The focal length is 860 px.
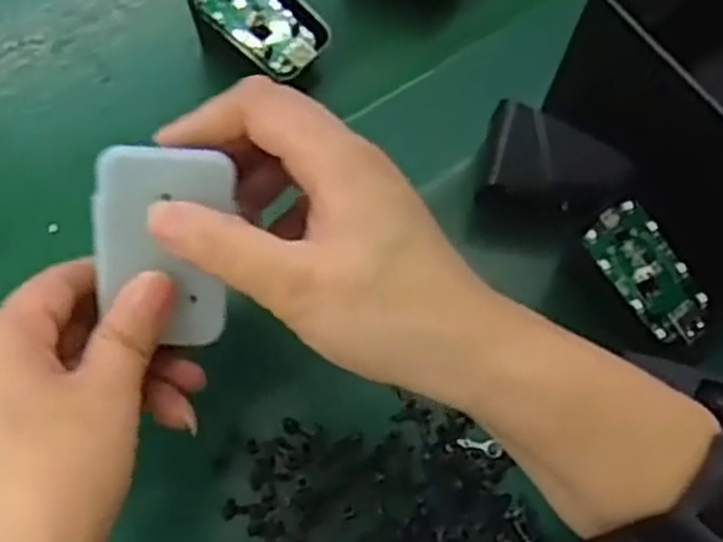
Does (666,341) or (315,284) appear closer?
(315,284)

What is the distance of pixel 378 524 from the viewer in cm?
34.0

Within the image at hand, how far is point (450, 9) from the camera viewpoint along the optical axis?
0.48m

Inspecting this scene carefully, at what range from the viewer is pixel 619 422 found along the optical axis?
259 millimetres

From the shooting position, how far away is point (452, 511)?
1.119 ft

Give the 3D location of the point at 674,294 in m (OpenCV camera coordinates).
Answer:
(0.133, 0.010, 0.373)

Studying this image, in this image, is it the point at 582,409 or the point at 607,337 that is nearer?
the point at 582,409

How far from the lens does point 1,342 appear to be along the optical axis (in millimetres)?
246

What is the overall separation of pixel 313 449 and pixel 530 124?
6.55 inches

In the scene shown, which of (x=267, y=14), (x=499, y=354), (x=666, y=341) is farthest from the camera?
(x=267, y=14)

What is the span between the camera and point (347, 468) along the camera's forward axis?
1.145 ft

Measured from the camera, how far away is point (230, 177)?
275mm

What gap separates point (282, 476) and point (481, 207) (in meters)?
0.15

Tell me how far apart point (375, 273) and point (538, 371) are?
56 millimetres

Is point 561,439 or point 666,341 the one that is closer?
point 561,439

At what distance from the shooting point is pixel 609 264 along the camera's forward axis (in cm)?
36.7

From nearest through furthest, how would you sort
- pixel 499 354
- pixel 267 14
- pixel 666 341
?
pixel 499 354 < pixel 666 341 < pixel 267 14

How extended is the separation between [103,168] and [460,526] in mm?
194

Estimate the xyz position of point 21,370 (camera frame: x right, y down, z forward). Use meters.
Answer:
(-0.097, 0.028, 0.240)

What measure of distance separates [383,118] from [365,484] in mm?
221

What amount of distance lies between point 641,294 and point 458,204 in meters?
0.09

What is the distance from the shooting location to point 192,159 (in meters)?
0.27

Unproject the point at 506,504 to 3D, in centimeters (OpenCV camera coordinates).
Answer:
(5.8, 9.4, 34.7)
